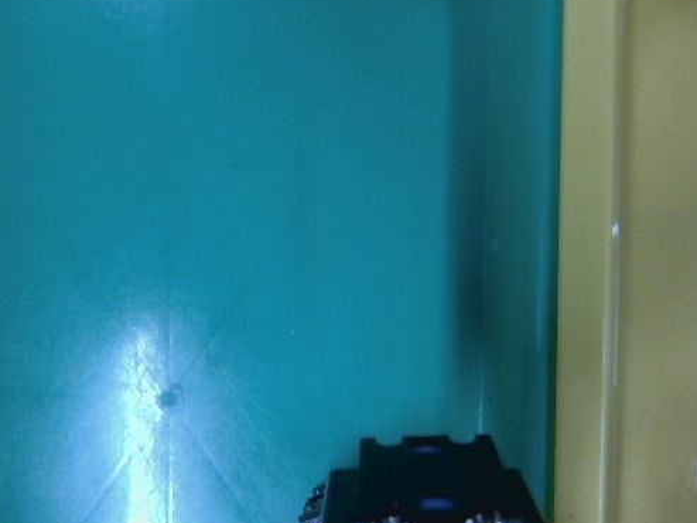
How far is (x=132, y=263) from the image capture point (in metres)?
0.224

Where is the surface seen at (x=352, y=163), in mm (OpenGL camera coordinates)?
(1, 32, -216)

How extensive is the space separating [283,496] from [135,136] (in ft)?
0.430

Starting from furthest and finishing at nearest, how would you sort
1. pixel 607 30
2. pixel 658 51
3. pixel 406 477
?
pixel 658 51, pixel 607 30, pixel 406 477

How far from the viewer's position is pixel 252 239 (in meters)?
0.220

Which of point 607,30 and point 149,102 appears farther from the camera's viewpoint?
point 149,102

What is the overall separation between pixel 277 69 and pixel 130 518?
16.0 centimetres

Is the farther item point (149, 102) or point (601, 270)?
point (149, 102)

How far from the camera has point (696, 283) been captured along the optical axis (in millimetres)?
205

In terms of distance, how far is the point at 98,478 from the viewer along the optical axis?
22.8 cm

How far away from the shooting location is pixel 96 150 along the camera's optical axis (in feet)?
0.734

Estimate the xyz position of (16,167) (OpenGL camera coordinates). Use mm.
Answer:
(-112, 32, -227)

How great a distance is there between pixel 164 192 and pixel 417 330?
0.096m

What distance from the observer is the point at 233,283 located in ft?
0.725

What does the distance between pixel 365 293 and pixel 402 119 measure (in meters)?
0.058

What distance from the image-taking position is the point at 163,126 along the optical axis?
0.221 meters

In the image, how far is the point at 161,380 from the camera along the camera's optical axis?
225mm

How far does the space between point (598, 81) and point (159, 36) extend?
0.141 metres

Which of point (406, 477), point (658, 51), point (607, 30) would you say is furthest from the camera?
point (658, 51)

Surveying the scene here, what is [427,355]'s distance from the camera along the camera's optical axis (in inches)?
8.48

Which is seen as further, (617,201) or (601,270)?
(617,201)

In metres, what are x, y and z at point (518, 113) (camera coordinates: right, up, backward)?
(0.052, 0.046, -0.200)
